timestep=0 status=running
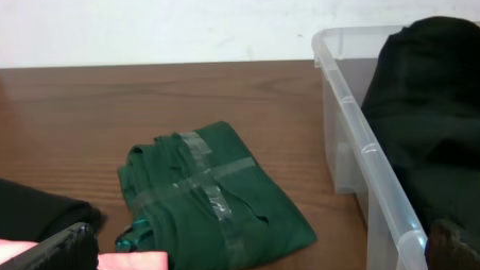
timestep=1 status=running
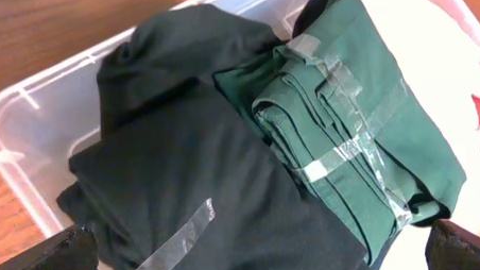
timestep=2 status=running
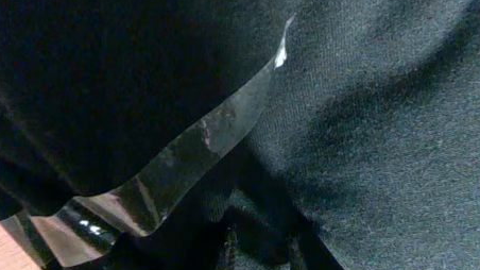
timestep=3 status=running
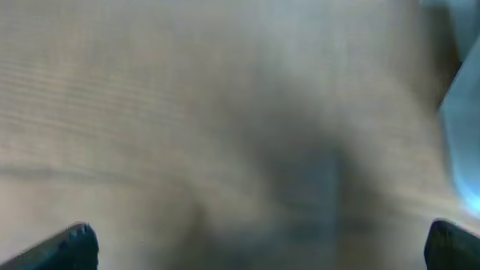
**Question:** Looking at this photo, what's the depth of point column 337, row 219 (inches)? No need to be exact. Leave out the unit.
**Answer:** 7

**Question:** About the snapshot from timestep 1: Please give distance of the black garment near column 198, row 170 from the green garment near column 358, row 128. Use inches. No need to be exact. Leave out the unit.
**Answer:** 4

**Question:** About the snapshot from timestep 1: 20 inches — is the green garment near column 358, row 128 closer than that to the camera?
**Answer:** yes

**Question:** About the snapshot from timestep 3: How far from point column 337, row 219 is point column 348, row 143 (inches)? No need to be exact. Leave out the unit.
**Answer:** 2

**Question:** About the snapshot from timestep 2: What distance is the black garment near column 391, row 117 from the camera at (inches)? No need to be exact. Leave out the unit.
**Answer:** 3

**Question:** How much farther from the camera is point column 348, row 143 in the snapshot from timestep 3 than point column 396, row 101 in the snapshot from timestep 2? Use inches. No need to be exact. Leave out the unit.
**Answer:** 5

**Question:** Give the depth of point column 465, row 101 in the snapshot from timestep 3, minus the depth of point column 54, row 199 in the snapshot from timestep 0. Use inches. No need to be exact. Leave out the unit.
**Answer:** -5

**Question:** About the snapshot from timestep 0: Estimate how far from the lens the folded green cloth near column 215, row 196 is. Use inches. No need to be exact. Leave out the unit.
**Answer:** 11

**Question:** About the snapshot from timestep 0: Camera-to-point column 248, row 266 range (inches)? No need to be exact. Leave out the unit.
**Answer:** 10

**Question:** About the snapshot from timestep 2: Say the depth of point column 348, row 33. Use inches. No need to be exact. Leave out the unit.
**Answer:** 3

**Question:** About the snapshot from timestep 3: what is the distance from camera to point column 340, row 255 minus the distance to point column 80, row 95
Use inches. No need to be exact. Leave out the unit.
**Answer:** -2

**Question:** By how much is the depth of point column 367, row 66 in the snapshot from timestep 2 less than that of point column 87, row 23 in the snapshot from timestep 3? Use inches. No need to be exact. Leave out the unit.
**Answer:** 7

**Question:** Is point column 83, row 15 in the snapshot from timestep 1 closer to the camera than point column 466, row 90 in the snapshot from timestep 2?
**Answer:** no

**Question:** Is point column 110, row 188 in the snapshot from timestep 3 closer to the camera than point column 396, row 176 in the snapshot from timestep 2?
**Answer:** no

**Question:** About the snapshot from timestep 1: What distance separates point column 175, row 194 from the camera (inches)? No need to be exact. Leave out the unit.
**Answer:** 8

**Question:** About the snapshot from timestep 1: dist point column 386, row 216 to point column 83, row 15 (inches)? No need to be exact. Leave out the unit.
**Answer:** 13

